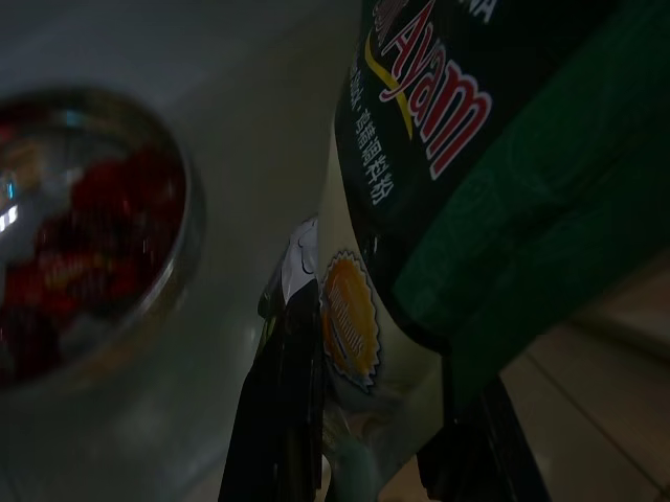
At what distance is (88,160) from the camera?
0.223 meters

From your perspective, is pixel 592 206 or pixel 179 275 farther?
pixel 179 275

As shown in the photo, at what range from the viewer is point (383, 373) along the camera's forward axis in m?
0.064

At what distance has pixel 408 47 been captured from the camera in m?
0.071

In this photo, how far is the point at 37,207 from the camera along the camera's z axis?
0.212 m

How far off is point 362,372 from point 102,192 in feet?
0.649

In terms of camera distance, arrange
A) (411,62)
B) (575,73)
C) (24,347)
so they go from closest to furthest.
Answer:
1. (575,73)
2. (411,62)
3. (24,347)

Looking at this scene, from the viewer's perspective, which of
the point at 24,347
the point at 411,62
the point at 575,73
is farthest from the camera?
the point at 24,347

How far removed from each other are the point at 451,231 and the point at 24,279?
211 mm

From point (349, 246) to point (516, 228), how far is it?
2.5 cm

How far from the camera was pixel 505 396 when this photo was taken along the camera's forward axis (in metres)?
0.068

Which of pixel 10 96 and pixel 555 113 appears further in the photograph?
pixel 10 96

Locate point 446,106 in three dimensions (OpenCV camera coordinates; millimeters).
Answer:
(16, -21, 63)

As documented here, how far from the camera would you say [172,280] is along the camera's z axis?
0.182 meters

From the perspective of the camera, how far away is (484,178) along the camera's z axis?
2.23 inches

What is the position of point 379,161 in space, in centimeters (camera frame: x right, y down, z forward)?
(0.6, -1.4, 6.8)

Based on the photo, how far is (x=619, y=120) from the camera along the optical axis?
0.045 metres

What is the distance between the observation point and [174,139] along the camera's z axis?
20.9cm

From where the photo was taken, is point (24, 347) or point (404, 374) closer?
point (404, 374)

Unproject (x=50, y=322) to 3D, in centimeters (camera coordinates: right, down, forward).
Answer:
(-12.9, 3.3, 18.9)

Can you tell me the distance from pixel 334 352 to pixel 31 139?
0.735 feet

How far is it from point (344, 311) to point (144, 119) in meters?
0.193
